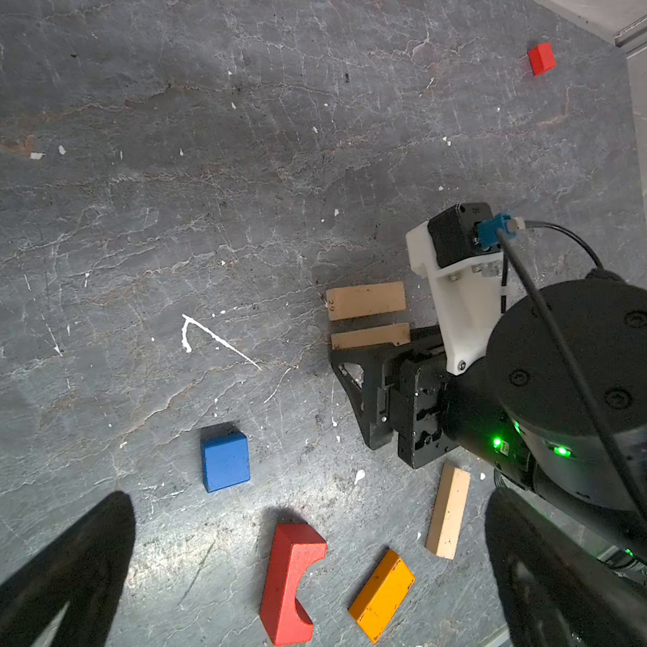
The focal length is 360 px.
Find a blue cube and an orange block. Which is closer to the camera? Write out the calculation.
Blue cube: pixel (227, 459), depth: about 25.1 cm
Orange block: pixel (374, 607), depth: about 30.0 cm
Depths: 25.1 < 30.0
Closer to the camera: blue cube
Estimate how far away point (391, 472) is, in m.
0.333
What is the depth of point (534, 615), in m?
0.076
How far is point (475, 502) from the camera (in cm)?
38.1
